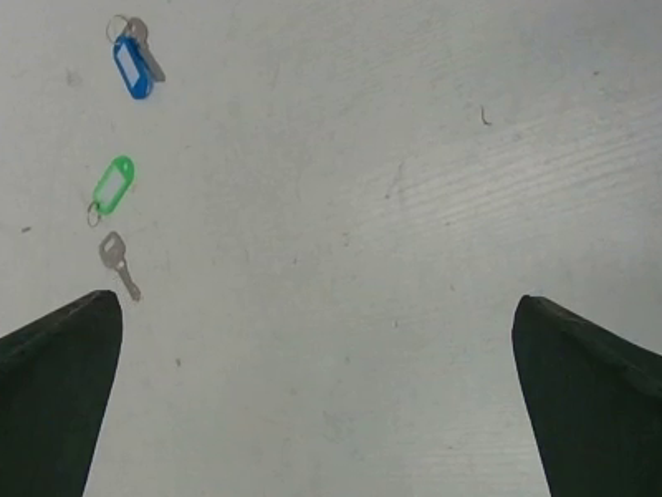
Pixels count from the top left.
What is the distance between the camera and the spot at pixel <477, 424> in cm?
Approximately 33.2cm.
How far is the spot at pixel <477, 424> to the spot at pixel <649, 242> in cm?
Approximately 12.2cm.
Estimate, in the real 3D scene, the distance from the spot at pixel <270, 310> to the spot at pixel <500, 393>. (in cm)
Approximately 14.4cm.
